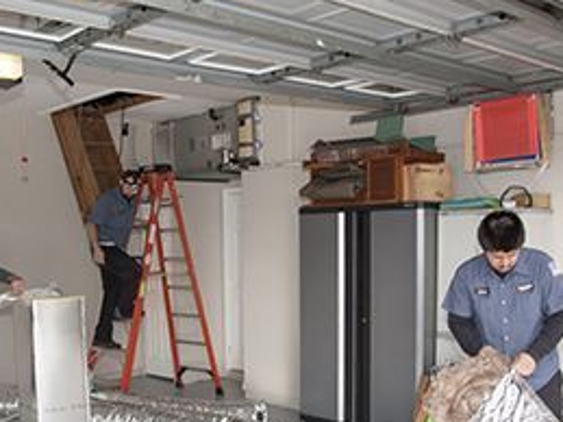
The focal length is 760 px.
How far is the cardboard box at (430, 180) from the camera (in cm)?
507.0
